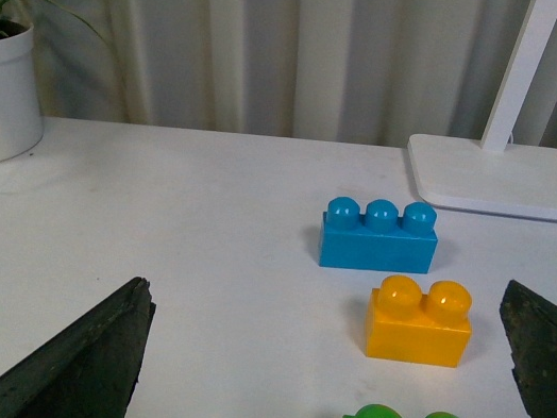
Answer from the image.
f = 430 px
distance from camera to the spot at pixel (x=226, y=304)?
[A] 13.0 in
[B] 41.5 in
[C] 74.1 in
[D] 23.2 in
A
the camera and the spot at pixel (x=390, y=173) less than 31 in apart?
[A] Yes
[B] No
A
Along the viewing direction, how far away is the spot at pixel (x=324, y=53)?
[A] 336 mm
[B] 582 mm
B
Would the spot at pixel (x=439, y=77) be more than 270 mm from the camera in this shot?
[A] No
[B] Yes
B
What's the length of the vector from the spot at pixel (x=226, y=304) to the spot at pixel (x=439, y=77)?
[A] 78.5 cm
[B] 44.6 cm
B
